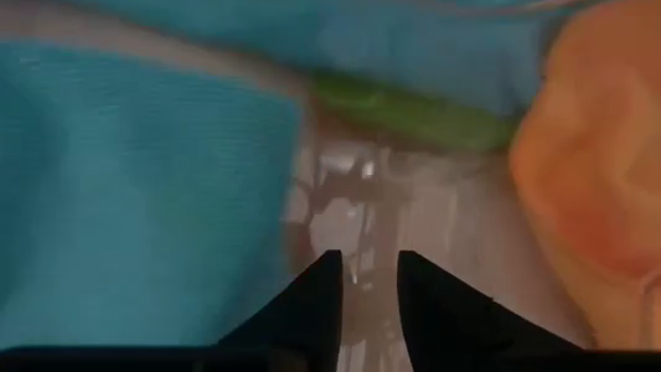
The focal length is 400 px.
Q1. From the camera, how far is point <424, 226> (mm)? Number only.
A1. 164

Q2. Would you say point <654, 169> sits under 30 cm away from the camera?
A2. Yes

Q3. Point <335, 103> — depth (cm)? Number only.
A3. 16.2

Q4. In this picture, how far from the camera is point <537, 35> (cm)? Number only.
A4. 15.1

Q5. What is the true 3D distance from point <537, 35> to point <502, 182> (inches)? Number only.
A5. 2.3

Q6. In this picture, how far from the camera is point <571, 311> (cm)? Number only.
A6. 16.7

